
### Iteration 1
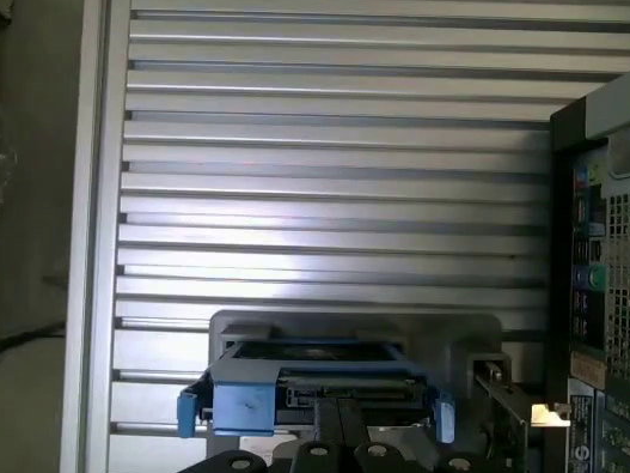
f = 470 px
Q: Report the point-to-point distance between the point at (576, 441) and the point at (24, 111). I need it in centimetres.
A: 140.0 centimeters
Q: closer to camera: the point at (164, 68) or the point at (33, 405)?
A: the point at (164, 68)

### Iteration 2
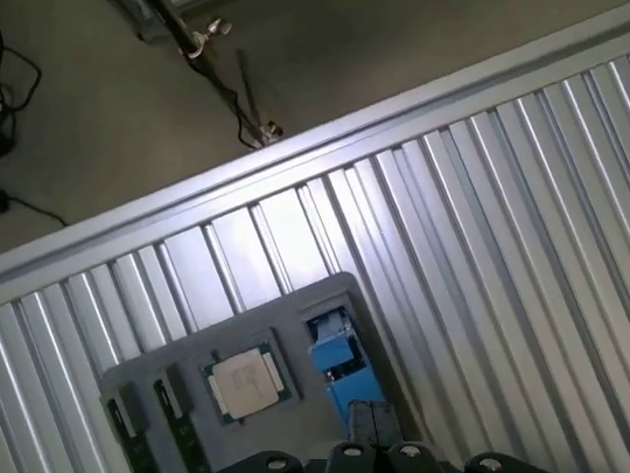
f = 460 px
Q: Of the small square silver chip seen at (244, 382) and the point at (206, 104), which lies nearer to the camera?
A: the small square silver chip seen at (244, 382)

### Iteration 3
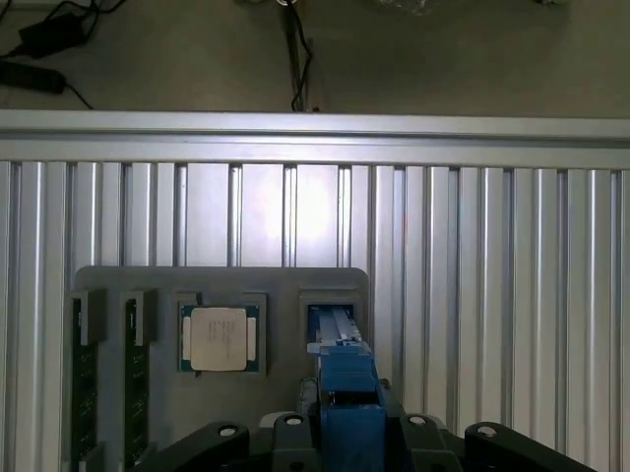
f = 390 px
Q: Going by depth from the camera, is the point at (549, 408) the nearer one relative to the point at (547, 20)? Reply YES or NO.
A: YES
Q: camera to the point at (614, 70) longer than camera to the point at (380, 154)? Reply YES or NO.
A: YES
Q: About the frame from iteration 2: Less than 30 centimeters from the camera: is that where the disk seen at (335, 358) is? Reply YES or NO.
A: YES
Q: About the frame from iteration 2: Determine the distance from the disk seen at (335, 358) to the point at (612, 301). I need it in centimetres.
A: 26.7 centimeters
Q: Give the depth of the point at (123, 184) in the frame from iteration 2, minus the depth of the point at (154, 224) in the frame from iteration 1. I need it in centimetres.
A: 86.7 centimeters
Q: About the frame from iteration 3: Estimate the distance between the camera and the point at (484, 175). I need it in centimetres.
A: 28.6 centimeters
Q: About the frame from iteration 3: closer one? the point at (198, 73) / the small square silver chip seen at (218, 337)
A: the small square silver chip seen at (218, 337)
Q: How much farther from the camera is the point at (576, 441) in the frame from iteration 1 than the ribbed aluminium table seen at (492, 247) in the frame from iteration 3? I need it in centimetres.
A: 5.1 centimeters
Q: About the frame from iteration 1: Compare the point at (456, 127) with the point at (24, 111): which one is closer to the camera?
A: the point at (456, 127)
